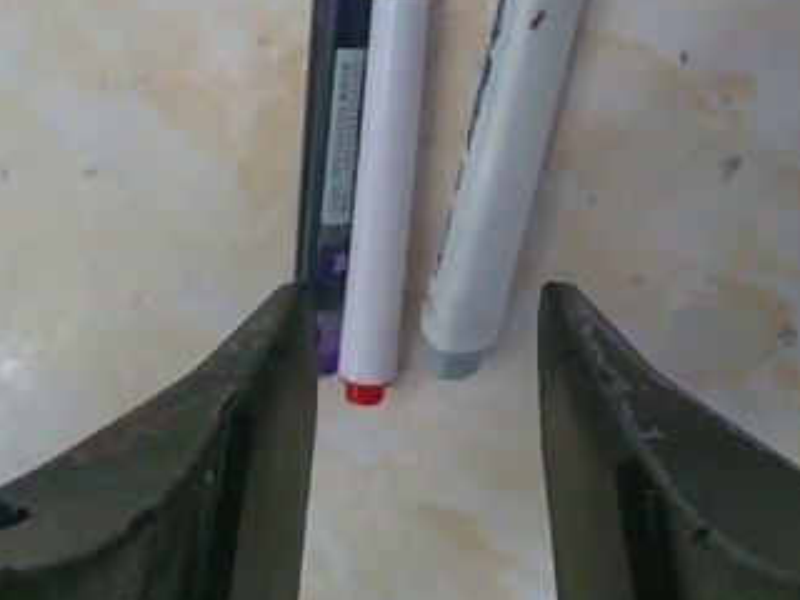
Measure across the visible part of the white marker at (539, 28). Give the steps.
True span ≈ 1.3 cm
Endpoints: (496, 18), (574, 37)
Span in the image = √((574 - 496)² + (37 - 18)²) = 80 px
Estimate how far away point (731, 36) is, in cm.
16.8
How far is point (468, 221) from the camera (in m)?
0.172
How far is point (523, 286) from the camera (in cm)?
18.4
